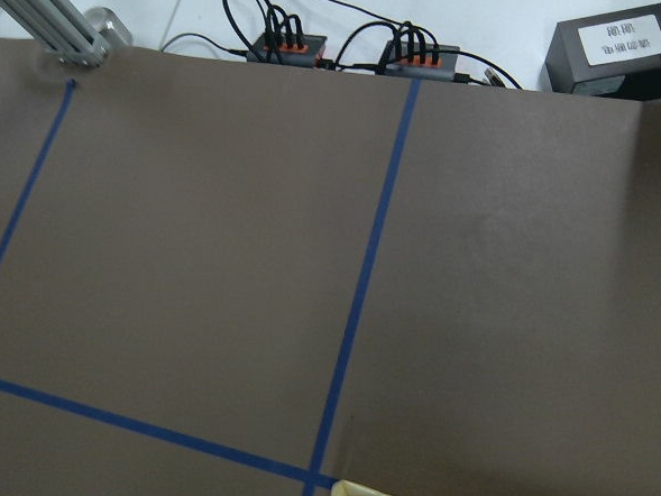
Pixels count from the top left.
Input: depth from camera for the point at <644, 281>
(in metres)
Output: 0.439
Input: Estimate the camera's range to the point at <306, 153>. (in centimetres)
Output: 53.2
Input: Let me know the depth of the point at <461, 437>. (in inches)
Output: 16.9
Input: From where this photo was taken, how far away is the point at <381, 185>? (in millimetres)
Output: 507
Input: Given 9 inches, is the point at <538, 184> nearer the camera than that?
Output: No.
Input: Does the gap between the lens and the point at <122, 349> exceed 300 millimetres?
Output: Yes.
